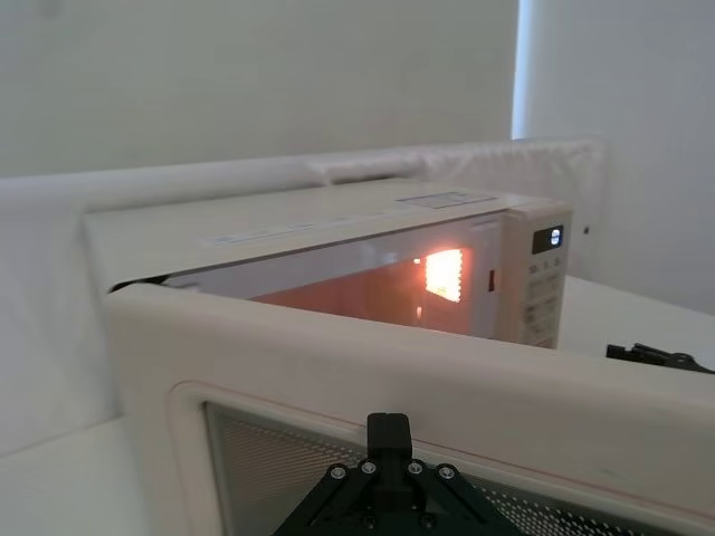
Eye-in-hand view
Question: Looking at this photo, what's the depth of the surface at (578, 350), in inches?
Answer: 25.9 in

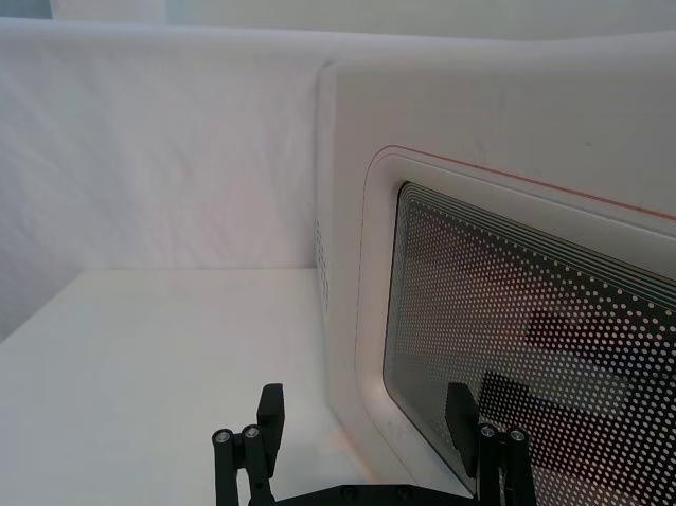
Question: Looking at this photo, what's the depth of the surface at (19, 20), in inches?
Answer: 17.8 in

